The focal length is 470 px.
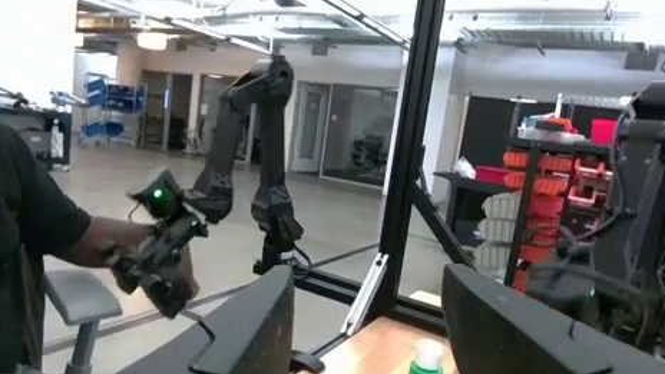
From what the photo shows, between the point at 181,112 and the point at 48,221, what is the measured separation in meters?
4.95

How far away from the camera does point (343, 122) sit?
17.929 feet

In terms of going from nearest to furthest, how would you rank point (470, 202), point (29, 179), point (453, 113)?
1. point (29, 179)
2. point (470, 202)
3. point (453, 113)

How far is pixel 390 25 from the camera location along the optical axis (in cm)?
521.8

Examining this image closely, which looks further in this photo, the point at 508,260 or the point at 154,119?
the point at 154,119

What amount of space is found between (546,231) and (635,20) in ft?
9.09

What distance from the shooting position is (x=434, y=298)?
2.954ft

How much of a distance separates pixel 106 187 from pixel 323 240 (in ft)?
6.95

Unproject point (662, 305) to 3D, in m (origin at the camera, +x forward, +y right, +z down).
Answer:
(0.558, 0.397, 0.143)

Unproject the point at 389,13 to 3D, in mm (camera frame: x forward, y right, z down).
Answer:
(5132, 613, -1886)

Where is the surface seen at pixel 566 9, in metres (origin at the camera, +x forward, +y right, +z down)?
(4.321, 2.139, -1.621)

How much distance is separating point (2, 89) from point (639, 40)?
6.13 meters

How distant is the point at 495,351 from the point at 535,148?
8.576 feet

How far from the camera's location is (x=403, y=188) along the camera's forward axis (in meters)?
0.76

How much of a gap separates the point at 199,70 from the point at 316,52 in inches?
54.02

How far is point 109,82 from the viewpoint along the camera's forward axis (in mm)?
5313

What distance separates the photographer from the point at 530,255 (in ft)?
8.50

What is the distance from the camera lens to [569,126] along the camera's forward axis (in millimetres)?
2561

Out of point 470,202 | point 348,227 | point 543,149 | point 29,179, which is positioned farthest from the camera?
point 348,227

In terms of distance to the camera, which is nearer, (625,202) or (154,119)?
(625,202)

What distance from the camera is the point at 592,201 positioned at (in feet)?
7.18

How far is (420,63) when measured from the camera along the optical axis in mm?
726
